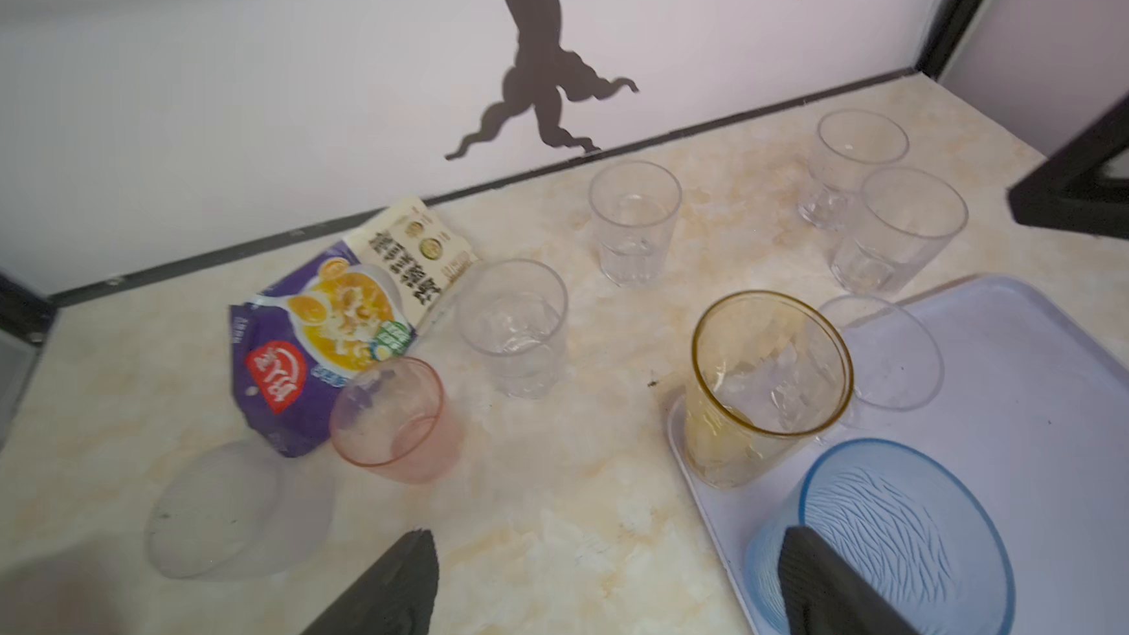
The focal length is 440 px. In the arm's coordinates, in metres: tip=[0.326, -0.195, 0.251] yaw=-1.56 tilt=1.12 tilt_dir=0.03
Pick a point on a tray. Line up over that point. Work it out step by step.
Tray: pixel (1089, 471)
Going straight down, the gripper lands at: (614, 630)
Error right in the picture ≈ 0.358 m
Error up in the picture ≈ 0.087 m
Picture right, in the arm's axes = (cos(yaw), sin(yaw)) = (cos(-1.56), sin(-1.56)) = (0.011, -1.000)
Picture up, in the arm's axes = (-sin(yaw), cos(yaw)) = (1.000, 0.011)
Move = error right * picture right + error up * picture up = 0.358 * (0.011, -1.000) + 0.087 * (1.000, 0.011) = (0.091, -0.357) m
Target = tip + move = (0.326, -0.195) + (0.091, -0.357) = (0.417, -0.552) m
Length of the move = sqrt(0.091^2 + (-0.357)^2) = 0.368 m
Lined up to begin with (within 0.02 m)? 0.368 >= 0.02, so no
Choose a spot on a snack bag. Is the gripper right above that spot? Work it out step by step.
Snack bag: pixel (338, 318)
Going straight down, the gripper lands at: (614, 630)
Error right in the picture ≈ -0.257 m
Error up in the picture ≈ 0.230 m
Picture right, in the arm's axes = (cos(yaw), sin(yaw)) = (cos(-1.56), sin(-1.56)) = (0.011, -1.000)
Picture up, in the arm's axes = (-sin(yaw), cos(yaw)) = (1.000, 0.011)
Move = error right * picture right + error up * picture up = -0.257 * (0.011, -1.000) + 0.230 * (1.000, 0.011) = (0.227, 0.260) m
Target = tip + move = (0.326, -0.195) + (0.227, 0.260) = (0.553, 0.065) m
Length of the move = sqrt(0.227^2 + 0.260^2) = 0.345 m
Lined up (within 0.02 m)? 0.345 >= 0.02, so no
